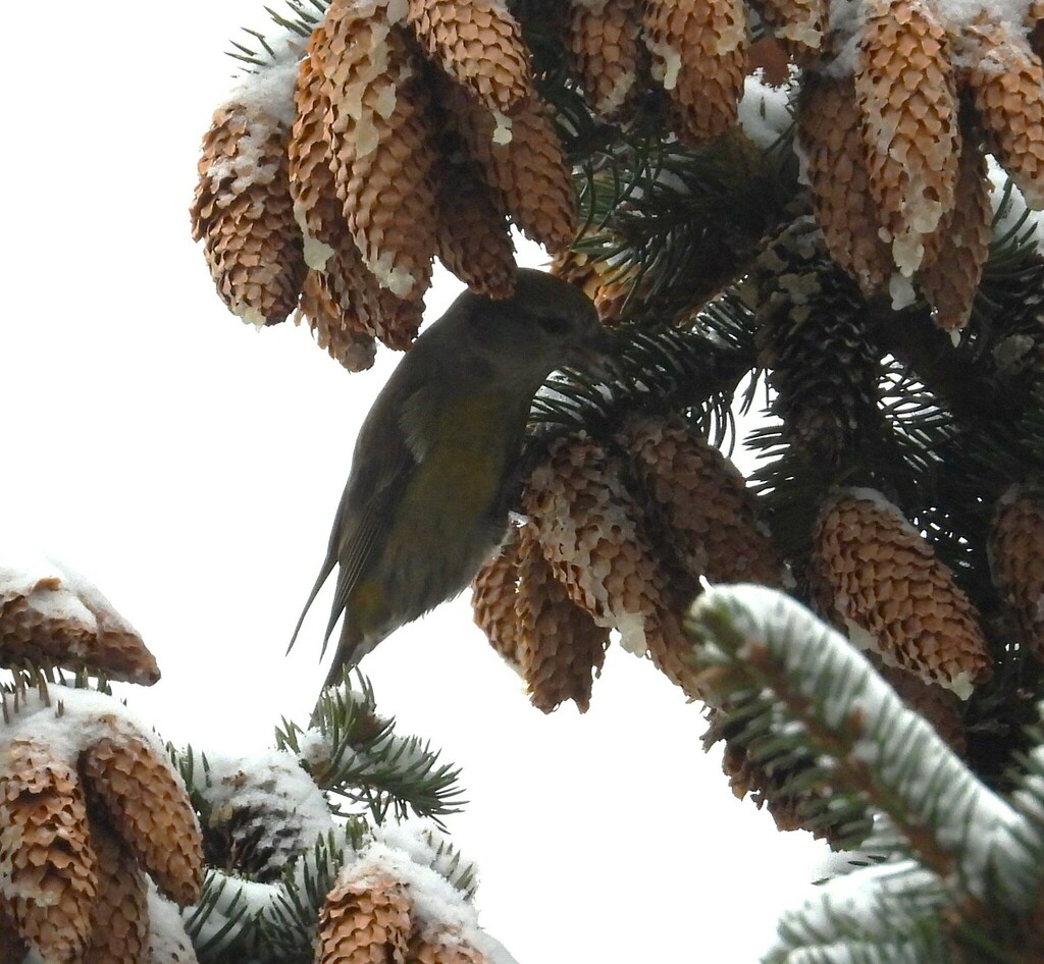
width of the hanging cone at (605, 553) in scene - 29 millimeters
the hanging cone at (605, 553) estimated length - 85 millimeters
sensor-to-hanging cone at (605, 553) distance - 653 millimeters
